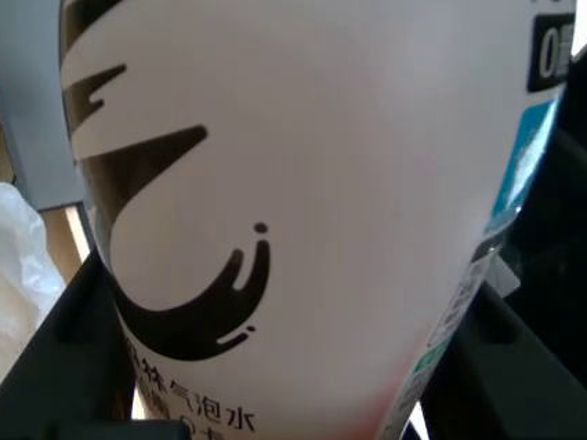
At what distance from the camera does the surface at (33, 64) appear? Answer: It's roughly 78.1 cm from the lens.
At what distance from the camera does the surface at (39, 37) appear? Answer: It's roughly 80.2 cm from the lens.
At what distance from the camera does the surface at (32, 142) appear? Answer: It's roughly 73.3 cm from the lens.
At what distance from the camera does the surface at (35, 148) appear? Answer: It's roughly 73.1 cm from the lens.
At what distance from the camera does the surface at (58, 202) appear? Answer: It's roughly 71.5 cm from the lens.
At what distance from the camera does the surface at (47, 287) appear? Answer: It's roughly 47.2 cm from the lens.
